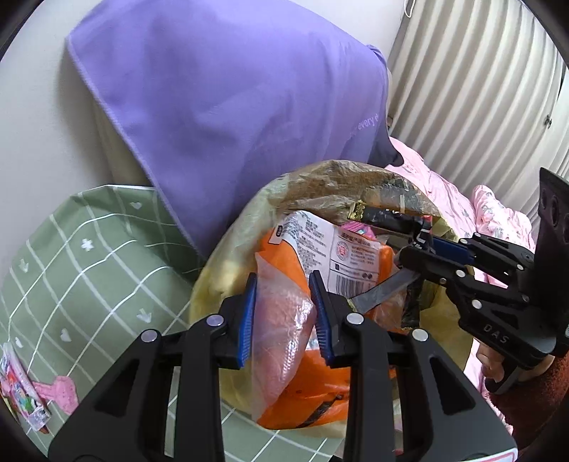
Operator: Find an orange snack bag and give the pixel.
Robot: (302, 383)
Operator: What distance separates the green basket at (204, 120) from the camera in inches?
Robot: Not in the image
